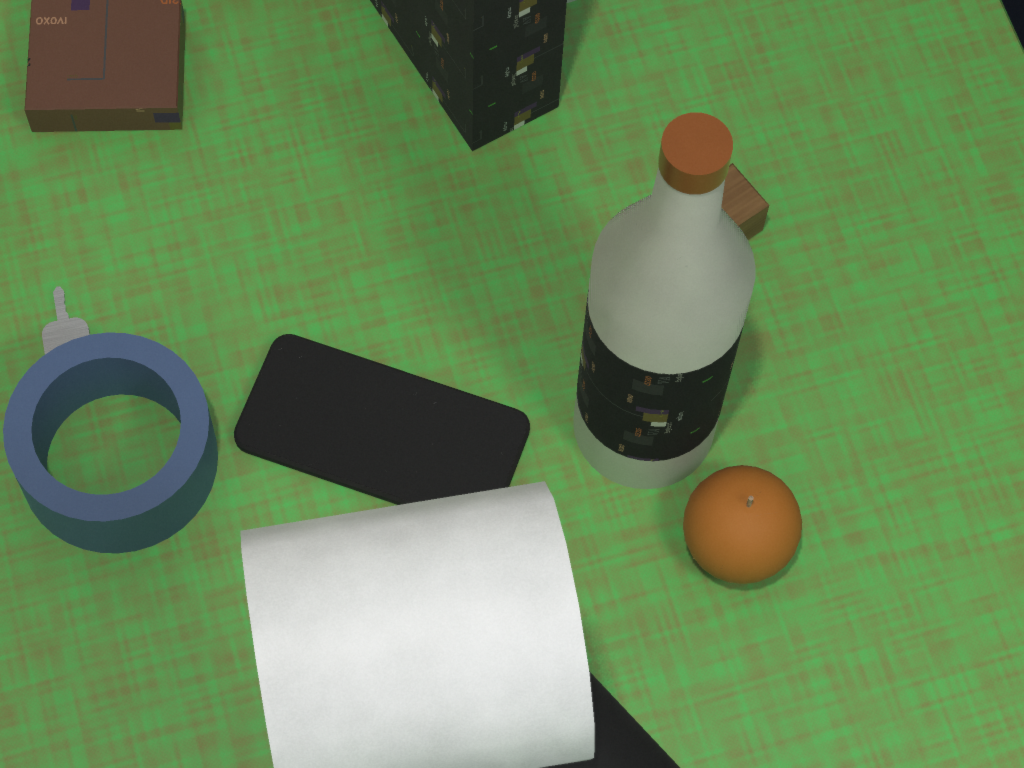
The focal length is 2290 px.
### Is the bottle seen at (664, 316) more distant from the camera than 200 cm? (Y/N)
N

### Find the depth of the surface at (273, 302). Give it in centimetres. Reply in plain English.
The surface at (273, 302) has a depth from the camera of 126 cm.

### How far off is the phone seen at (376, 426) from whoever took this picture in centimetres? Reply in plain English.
The depth of the phone seen at (376, 426) is 122 cm.

